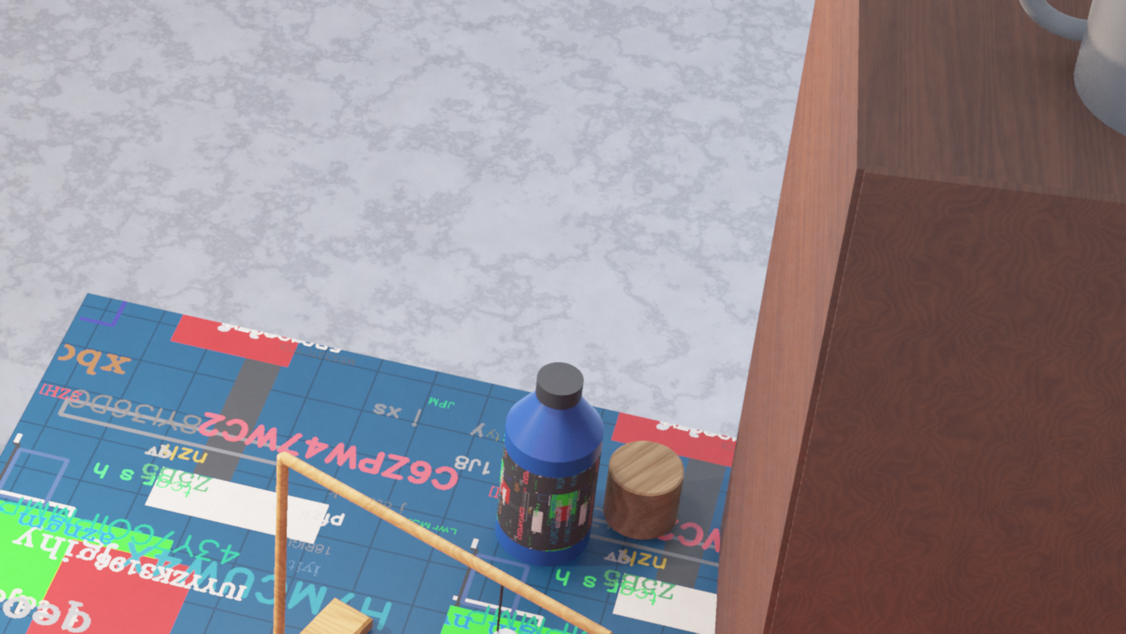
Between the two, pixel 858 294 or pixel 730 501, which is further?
pixel 730 501

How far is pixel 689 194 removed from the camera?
137.89 inches

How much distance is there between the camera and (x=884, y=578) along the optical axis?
4.594ft

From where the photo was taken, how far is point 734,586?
5.562ft

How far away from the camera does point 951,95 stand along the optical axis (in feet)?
4.168

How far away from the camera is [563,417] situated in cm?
179.5

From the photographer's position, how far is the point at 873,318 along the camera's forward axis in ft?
4.208

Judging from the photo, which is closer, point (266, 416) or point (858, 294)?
point (858, 294)

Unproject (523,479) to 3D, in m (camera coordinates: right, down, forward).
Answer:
(-0.025, 0.105, 1.818)

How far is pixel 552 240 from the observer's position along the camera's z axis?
3.418m

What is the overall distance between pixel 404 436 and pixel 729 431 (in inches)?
51.17

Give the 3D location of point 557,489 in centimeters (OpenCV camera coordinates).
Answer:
(-0.3, 11.1, 181.7)

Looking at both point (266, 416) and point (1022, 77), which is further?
point (266, 416)

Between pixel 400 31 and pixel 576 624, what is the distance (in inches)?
87.43

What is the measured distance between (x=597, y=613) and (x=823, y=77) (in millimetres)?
500

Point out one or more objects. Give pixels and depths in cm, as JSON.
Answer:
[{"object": "cylinder", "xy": [643, 490], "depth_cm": 186.3}]

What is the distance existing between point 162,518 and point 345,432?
0.146 m

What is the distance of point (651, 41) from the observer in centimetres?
372.1
